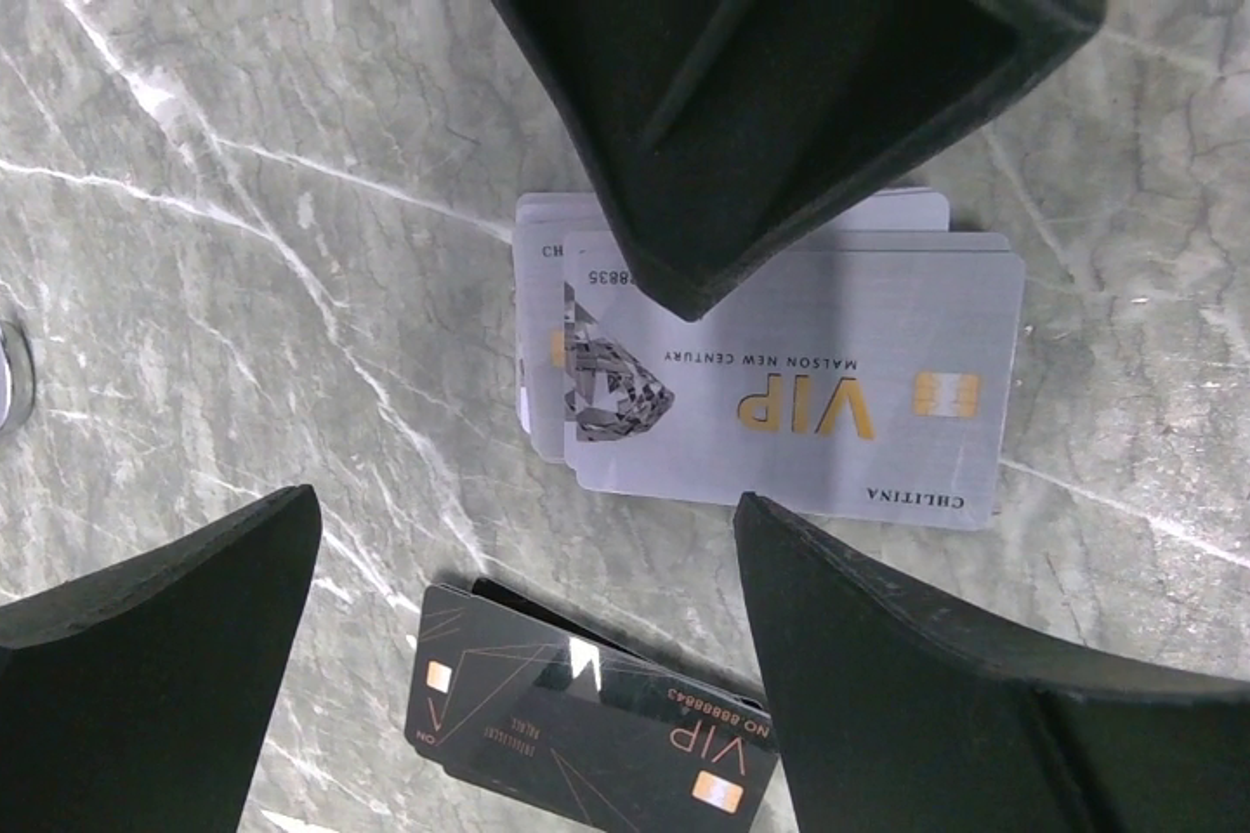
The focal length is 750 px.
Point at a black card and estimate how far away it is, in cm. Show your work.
Pixel: (554, 721)
Edges: (415, 667), (761, 796)
Apparent size = sqrt((761 - 415)^2 + (796 - 667)^2) = 369 px
Physical size: about 9.6 cm
Distance from the camera = focal length * physical size / apparent size = 750 * 9.6 / 369 = 19.5 cm
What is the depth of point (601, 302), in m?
0.16
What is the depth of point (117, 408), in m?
0.23
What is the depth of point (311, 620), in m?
0.23
